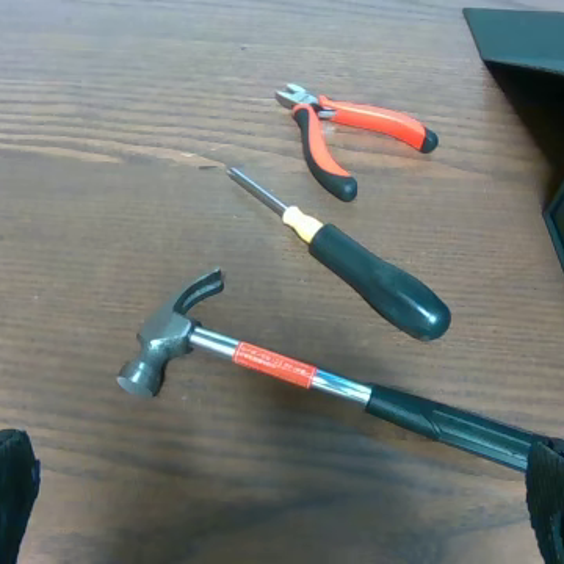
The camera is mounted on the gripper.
**Question:** Does the pliers lie on the left-hand or right-hand side of the gripper? Tell me briefly.
**Answer:** Right, judging by the image.

**Question:** Please report the distance between the fingertips and the screwdriver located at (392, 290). Tell me briefly.
**Answer:** Looks like 14.8 centimeters.

**Question:** Would the pliers remain out ahead of the end effector after it moves 60 centimeters forward? Write 1 for yes and 0 for no.
**Answer:** 0

